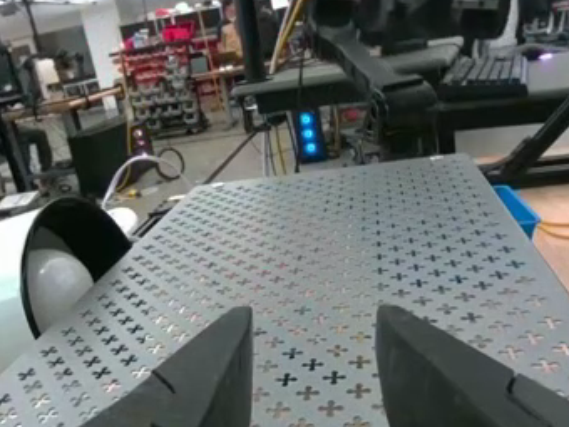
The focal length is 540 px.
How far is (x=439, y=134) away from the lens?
3.541 feet

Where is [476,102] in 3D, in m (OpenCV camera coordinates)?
(0.361, -0.208, 1.040)

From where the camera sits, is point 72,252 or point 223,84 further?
point 223,84

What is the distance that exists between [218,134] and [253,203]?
5.07m

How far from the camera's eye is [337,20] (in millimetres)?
568

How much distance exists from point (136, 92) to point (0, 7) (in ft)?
4.38

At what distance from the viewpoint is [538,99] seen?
1.00 meters

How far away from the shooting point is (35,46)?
4.71 m

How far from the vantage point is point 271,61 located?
1.32m

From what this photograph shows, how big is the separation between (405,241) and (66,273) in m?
0.19

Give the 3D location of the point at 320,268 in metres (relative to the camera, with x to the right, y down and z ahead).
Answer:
(0.016, 0.025, 0.242)

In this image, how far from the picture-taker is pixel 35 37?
4688 mm

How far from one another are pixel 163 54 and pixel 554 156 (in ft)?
15.16

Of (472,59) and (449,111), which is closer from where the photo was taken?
(449,111)

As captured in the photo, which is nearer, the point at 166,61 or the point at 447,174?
the point at 447,174

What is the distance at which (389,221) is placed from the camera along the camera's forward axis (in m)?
0.28

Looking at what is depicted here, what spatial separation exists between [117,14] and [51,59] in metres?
0.71

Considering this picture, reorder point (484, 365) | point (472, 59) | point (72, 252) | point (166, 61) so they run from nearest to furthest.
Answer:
point (484, 365), point (72, 252), point (472, 59), point (166, 61)

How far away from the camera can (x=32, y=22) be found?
182.53 inches

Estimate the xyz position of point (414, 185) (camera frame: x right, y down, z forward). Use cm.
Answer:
(7.9, -1.7, 33.4)

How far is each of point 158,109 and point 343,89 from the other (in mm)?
4356

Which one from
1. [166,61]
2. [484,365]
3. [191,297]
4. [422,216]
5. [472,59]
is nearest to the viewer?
[484,365]

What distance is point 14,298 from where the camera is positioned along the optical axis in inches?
10.09
